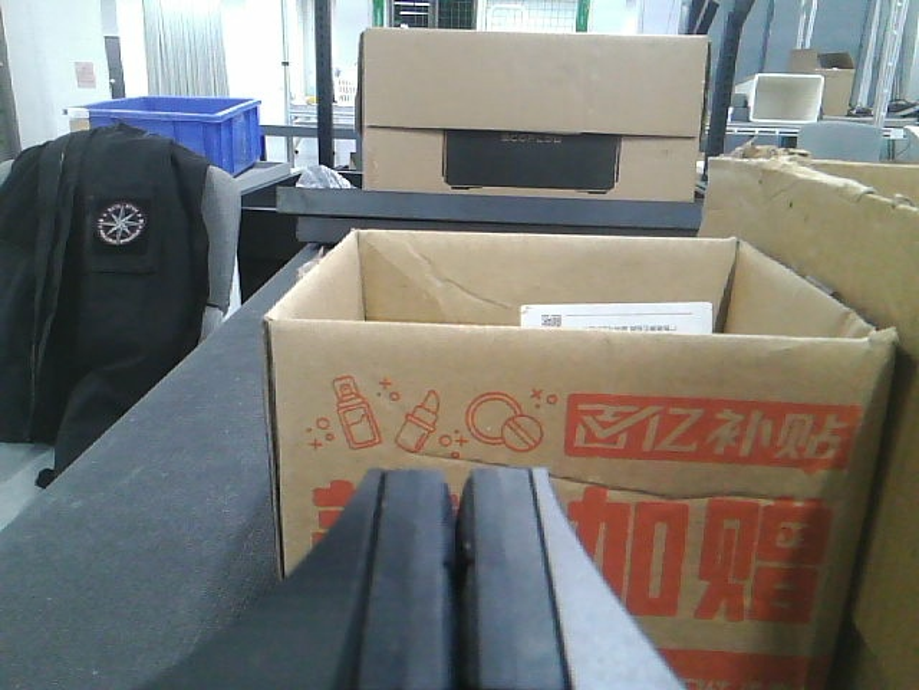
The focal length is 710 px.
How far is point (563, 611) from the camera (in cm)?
7.1
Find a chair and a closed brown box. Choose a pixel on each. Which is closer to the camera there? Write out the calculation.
Chair: at (115, 273), depth ≈ 119.4 cm
Closed brown box: at (533, 115), depth ≈ 89.8 cm
Depths: 89.8 < 119.4
Closer to the camera: closed brown box
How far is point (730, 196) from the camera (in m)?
0.385
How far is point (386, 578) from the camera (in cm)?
7.7
